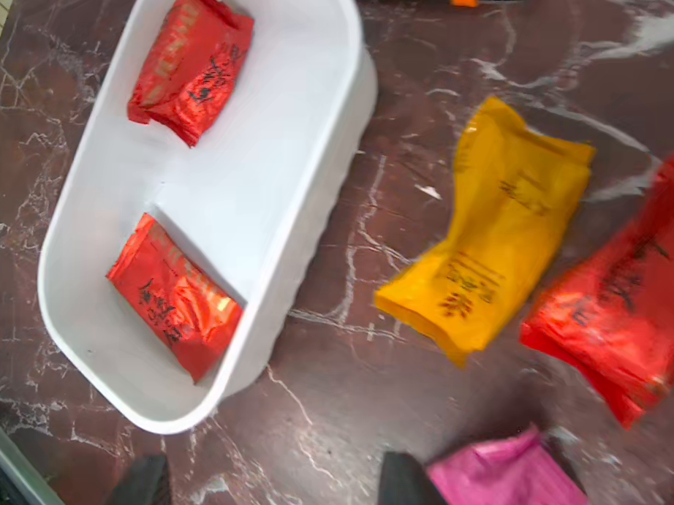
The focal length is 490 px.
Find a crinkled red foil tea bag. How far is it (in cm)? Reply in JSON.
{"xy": [168, 290], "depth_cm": 32.9}
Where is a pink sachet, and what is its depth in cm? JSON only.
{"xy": [504, 485], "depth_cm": 19.3}
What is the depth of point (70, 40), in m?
0.452
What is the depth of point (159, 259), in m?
0.338
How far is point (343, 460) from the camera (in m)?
0.271
